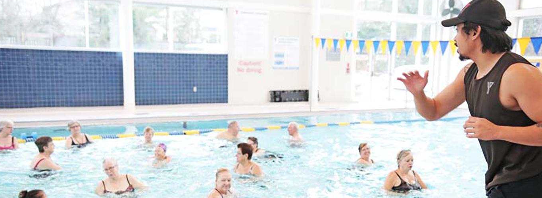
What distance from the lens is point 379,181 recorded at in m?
4.88

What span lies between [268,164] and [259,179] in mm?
765

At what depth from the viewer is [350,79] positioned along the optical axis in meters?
11.7

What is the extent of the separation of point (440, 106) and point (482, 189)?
11.8 ft

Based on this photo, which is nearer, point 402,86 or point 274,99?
point 274,99

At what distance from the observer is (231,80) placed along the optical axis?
33.4 feet

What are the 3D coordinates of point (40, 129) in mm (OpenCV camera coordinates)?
(-4462, 585, 6936)

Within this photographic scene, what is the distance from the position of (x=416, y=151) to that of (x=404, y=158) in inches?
108

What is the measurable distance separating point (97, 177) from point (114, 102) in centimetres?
478

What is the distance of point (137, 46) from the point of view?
9258 mm

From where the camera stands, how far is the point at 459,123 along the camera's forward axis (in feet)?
30.9

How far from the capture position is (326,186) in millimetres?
4749

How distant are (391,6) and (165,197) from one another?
431 inches

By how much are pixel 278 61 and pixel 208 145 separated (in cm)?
482

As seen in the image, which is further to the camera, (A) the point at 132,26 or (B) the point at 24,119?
(A) the point at 132,26

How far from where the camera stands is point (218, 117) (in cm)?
835

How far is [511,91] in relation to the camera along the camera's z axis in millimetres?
1367

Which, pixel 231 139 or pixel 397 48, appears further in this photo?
pixel 397 48

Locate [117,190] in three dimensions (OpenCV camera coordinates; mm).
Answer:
(-1816, 1077, 4255)

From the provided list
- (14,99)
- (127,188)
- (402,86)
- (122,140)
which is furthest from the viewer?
(402,86)

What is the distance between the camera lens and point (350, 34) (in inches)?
449

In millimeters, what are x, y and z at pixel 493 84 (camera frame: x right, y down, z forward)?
(919, -58, 1455)

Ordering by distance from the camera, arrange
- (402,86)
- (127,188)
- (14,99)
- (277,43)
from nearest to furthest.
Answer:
(127,188) → (14,99) → (277,43) → (402,86)
